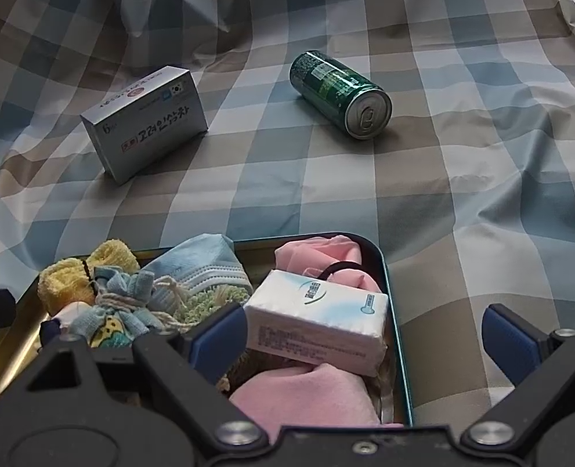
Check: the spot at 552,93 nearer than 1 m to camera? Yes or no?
Yes
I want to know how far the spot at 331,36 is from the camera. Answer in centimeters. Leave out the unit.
62.2
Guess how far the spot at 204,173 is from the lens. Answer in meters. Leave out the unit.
0.432
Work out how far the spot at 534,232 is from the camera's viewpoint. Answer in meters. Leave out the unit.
0.295
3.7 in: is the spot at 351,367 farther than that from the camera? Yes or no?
Yes
